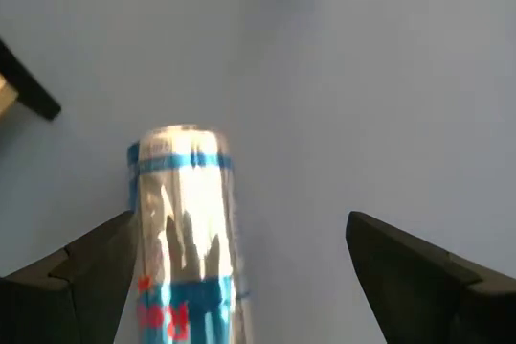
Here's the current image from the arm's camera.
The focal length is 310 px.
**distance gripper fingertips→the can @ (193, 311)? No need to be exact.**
4 cm

